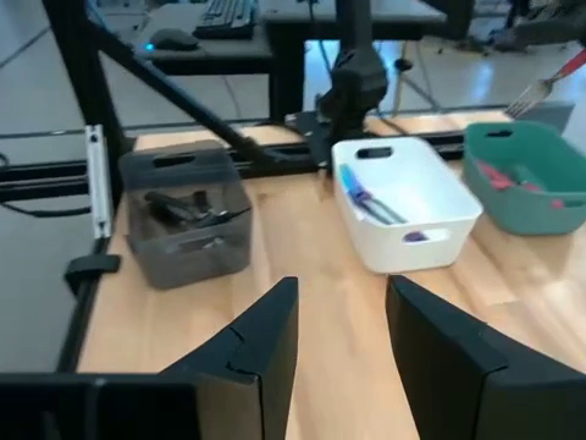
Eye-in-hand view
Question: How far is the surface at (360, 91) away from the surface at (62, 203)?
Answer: around 18.5 inches

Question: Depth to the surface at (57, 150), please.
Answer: around 93.5 inches

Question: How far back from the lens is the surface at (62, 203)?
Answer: around 23.6 inches

